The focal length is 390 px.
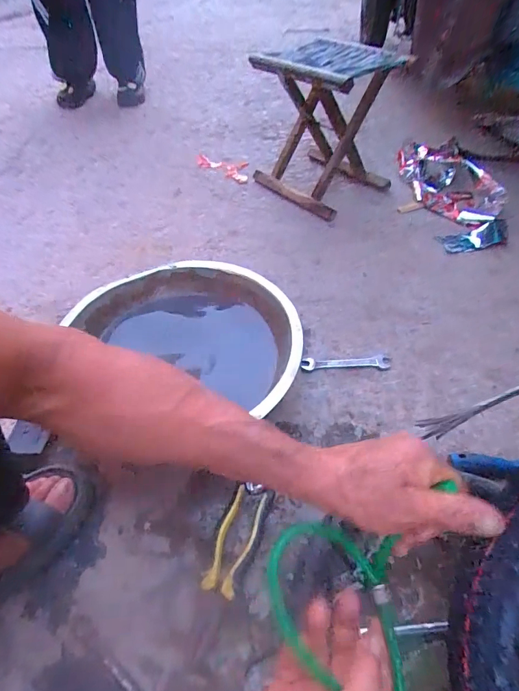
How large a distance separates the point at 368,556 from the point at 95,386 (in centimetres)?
36.8

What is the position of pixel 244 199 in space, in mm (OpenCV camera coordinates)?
(-43, -406, 1078)

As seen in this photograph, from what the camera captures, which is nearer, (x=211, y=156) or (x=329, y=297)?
(x=329, y=297)

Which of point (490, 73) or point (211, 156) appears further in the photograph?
point (211, 156)

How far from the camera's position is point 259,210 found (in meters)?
1.028

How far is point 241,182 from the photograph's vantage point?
1.115m

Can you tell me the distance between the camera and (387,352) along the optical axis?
0.676 meters

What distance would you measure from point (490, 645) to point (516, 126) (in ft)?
4.447

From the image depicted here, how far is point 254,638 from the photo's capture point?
16.70 inches

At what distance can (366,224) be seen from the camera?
952 mm

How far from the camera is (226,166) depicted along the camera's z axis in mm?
1148

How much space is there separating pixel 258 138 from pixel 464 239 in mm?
818

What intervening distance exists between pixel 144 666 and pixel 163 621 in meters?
0.042

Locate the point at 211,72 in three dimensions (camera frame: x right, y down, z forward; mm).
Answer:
(-228, -1292, 1826)

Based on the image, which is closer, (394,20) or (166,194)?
(166,194)

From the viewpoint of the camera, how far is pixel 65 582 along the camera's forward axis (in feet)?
1.521

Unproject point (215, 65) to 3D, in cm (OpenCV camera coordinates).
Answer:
(-21.1, -133.0, 183.2)

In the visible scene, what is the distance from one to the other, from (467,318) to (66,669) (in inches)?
31.03

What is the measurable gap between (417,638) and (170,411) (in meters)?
0.373

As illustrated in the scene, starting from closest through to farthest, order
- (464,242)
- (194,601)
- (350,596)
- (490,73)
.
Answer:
(350,596), (194,601), (464,242), (490,73)

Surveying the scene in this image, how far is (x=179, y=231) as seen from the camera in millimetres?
1034

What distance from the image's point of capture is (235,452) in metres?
0.301

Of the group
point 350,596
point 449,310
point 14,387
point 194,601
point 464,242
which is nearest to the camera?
point 14,387
